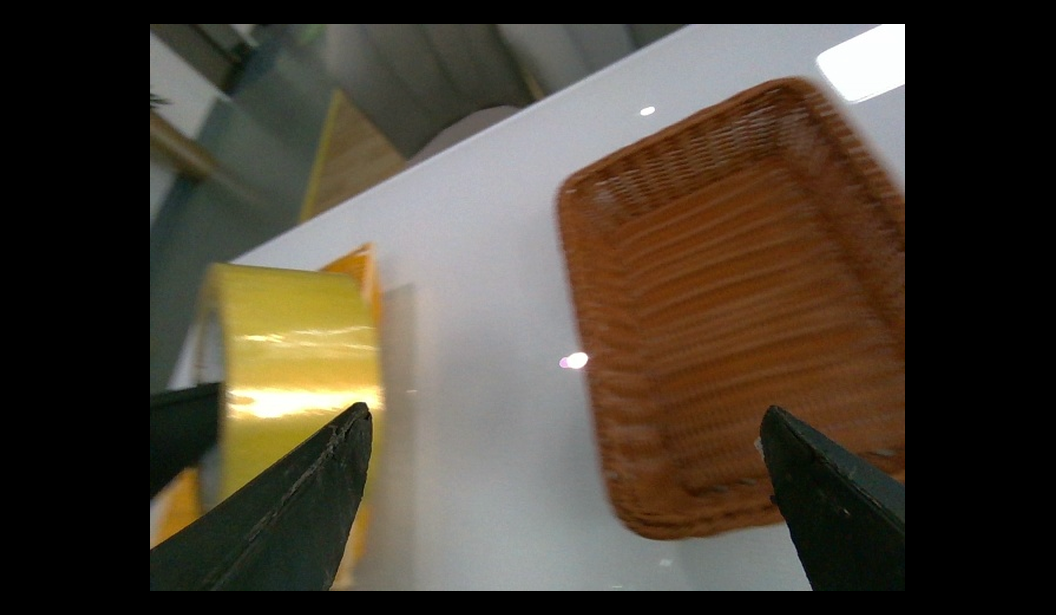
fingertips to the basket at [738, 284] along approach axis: 284mm.
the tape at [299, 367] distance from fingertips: 119mm.
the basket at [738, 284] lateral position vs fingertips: Right by 172mm.
